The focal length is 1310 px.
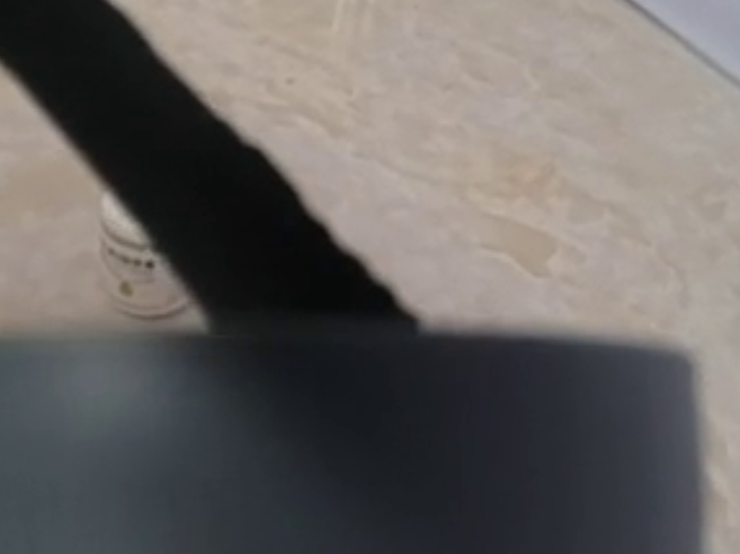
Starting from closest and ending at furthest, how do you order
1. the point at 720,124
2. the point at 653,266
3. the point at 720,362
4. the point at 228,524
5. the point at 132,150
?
the point at 228,524
the point at 132,150
the point at 720,362
the point at 653,266
the point at 720,124

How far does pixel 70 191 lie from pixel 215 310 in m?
0.422

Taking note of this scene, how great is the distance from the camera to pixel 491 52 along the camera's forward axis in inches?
25.36

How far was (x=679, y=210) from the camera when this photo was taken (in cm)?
57.3

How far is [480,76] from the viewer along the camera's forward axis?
62.7 cm

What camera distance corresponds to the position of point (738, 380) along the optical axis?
496 millimetres

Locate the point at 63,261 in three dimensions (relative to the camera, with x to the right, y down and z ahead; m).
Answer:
(-0.114, -0.006, 0.480)

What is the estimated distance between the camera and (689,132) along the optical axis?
62.3 cm

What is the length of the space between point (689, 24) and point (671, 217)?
0.648 feet

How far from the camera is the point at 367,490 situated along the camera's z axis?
0.164 feet

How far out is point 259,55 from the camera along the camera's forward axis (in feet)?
1.992

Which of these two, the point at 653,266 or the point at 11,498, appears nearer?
the point at 11,498

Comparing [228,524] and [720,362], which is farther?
[720,362]

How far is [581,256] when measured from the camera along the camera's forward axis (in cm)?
53.5

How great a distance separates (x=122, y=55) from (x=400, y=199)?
435 millimetres

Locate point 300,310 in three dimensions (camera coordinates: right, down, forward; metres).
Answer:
(-0.005, 0.003, 0.104)

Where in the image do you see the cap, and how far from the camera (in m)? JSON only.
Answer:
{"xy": [246, 514], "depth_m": 0.049}

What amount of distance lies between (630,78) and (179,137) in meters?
0.567
